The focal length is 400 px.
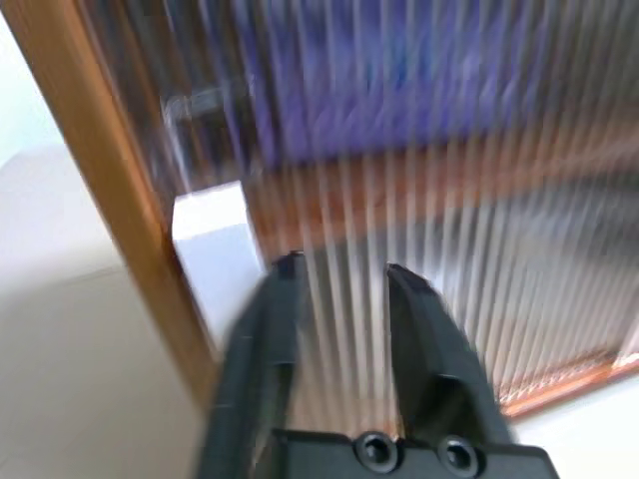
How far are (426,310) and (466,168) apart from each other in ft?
0.178

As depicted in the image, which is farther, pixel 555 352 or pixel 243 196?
pixel 555 352

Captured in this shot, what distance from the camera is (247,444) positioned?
6.3 centimetres

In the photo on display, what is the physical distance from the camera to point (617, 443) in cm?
17.8

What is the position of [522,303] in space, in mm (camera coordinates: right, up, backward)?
(85, -27, -162)

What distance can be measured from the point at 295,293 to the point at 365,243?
3.7 cm

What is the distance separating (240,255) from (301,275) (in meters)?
0.016

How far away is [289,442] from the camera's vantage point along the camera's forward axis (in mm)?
56

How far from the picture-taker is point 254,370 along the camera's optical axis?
0.073 meters

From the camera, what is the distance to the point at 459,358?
7.7 centimetres

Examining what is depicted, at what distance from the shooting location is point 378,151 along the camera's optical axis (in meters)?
0.109

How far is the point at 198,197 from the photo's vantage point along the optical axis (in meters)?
0.098

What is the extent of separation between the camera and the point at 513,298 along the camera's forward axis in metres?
0.155

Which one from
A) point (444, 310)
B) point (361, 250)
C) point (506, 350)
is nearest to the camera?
point (444, 310)

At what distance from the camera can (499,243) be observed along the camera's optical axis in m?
0.135

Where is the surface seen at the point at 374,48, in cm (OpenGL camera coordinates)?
(1.4, 4.8, -9.7)

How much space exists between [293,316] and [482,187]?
79 millimetres

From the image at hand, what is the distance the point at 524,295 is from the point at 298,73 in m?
0.126

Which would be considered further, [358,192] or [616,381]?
[616,381]

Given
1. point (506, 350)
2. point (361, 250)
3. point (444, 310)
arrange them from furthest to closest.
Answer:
point (506, 350) → point (361, 250) → point (444, 310)

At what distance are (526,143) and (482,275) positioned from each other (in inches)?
1.84

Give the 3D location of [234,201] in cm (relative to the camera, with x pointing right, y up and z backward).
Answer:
(-2.0, 0.9, -9.5)

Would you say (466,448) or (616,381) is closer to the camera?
(466,448)
